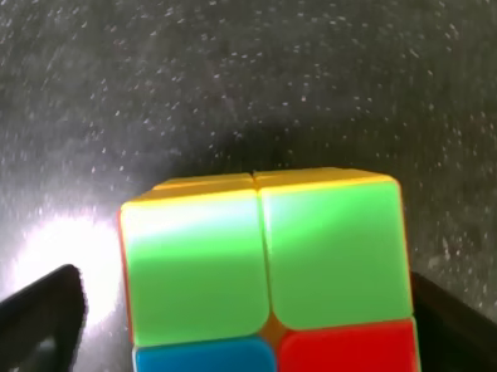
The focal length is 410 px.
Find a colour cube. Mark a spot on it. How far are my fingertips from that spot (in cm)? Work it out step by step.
Where the fingertips would meet: at (240, 276), depth ≈ 9.9 cm
Colour cube: at (264, 251), depth ≈ 7.0 cm
Ahead = object depth - fingertip depth = 7.0 - 9.9 = -2.9 cm
Right of the fingertips ≈ 0.4 cm
Down from the fingertips ≈ -1.3 cm
Straight-line distance = √(ahead² + right² + down²) = √((-2.9)² + 0.4² + (-1.3)²) = 3.2 cm
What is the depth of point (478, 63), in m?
0.120
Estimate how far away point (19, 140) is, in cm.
11.9
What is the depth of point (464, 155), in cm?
11.9
